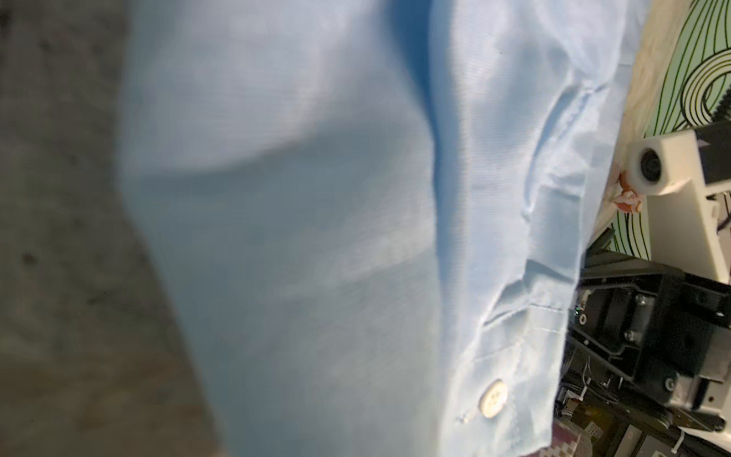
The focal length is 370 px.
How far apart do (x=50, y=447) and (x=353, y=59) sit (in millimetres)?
78

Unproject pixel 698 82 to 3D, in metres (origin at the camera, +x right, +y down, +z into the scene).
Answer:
(0.499, -0.204, 0.523)

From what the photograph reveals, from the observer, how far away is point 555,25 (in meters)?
0.096

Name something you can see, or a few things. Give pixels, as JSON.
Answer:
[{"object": "white button", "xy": [494, 399]}]

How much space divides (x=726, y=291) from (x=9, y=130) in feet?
0.899

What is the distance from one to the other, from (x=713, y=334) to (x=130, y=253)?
9.80 inches

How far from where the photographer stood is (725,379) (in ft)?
0.569

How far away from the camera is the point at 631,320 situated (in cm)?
20.7

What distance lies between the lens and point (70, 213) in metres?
0.059

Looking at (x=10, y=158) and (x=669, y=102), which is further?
(x=669, y=102)

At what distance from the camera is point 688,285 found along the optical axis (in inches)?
7.62

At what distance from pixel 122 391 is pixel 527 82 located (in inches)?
4.27

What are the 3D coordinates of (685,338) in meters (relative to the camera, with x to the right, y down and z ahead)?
(0.176, 0.056, 0.186)

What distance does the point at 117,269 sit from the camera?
0.065 m

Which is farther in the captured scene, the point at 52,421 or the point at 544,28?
the point at 544,28

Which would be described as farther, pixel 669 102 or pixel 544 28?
pixel 669 102

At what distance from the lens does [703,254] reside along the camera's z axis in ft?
0.666

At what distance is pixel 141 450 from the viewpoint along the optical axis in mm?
78
